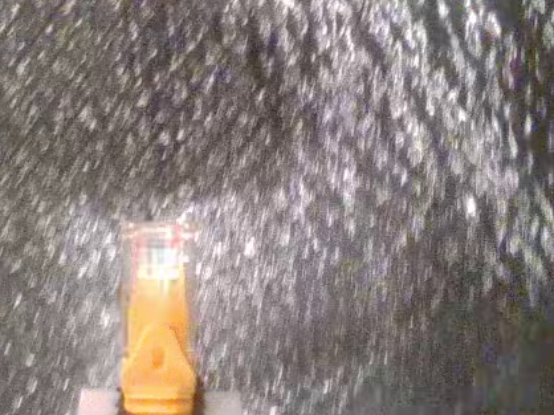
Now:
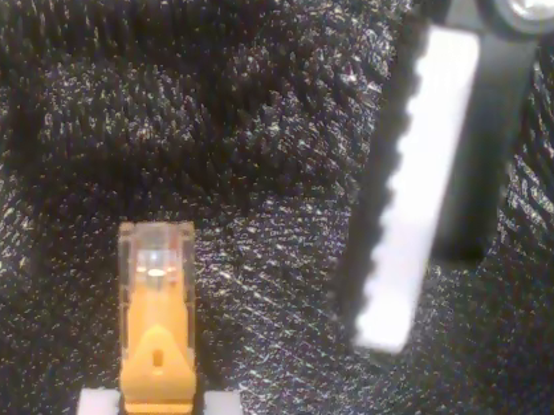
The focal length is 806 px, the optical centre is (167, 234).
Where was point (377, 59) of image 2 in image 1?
[378, 11]
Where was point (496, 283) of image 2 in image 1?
[459, 347]
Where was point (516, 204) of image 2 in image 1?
[515, 250]
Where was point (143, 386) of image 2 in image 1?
moved
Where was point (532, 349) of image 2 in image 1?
out of view
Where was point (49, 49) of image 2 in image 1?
out of view
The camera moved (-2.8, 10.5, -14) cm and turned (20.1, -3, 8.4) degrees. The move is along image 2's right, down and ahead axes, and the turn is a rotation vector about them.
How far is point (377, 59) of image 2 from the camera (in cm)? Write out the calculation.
In image 1: (378, 11)
Lens distortion: small
With the camera's turn undone = (378, 11) rotated by (-20.1, 3, -8.4) degrees = (401, 267)
Disparity in y = 267 - 59 = 208 px
Pixels from centre = 267 - 234 = 33 px
Depth = (focal length × move down - pixels from centre × move ahead) / disparity = (806 × 10.5 - 33 × (-14)) / 208 = (8463 - (-462)) / 208 = 8925 / 208 = 42.9 cm
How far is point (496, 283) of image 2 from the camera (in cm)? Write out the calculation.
In image 1: (459, 347)
Lens distortion: small
With the camera's turn undone = (459, 347) rotated by (-20.1, 3, -8.4) degrees = (582, 613)
Disparity in y = 613 - 283 = 330 px
Pixels from centre = 613 - 234 = 379 px
Depth = (focal length × move down - pixels from centre × move ahead) / disparity = (806 × 10.5 - 379 × (-14)) / 330 = (8463 - (-5306)) / 330 = 13769 / 330 = 41.7 cm
